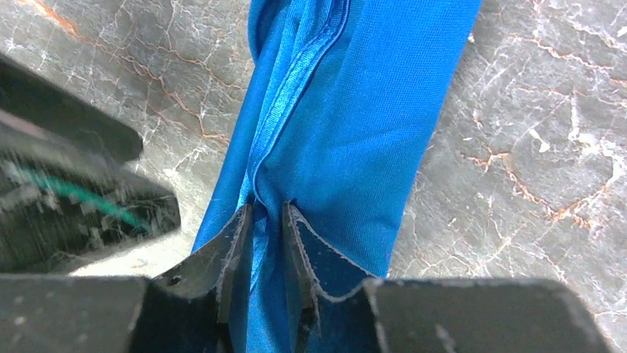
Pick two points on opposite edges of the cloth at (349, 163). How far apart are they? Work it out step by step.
Actual size ~ 7.3 cm
Edges: (236, 126), (411, 184)
Size in pixels = sqrt((411 - 236)**2 + (184 - 126)**2) = 184 px
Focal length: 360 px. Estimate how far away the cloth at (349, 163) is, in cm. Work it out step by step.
Depth = focal length * actual size / size in pixels = 360 * 7.3 / 184 = 14.3 cm
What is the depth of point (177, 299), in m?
0.042
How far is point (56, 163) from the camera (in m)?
0.078
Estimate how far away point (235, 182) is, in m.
0.150
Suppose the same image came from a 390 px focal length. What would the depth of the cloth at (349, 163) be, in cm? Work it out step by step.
Depth = focal length * actual size / size in pixels = 390 * 7.3 / 184 = 15.5 cm
